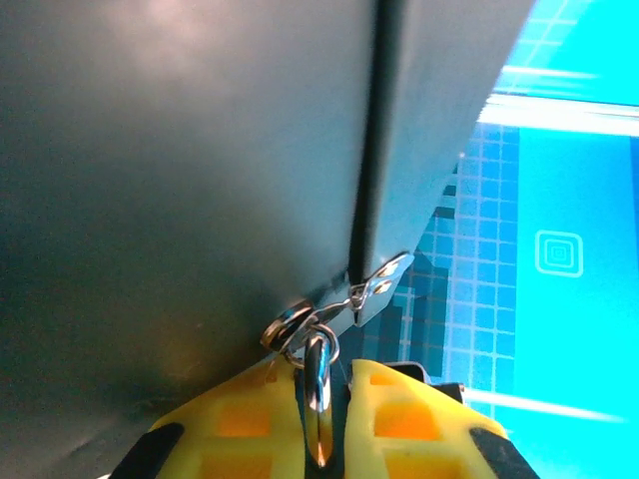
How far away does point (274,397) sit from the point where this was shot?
7.1 cm
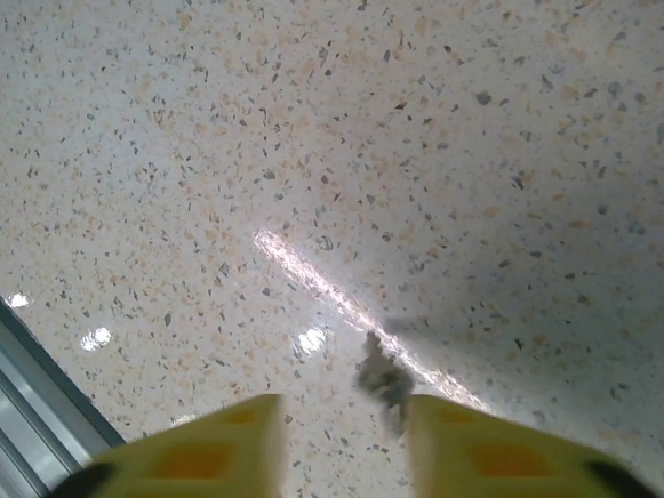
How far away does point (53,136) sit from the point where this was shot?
19.5 cm
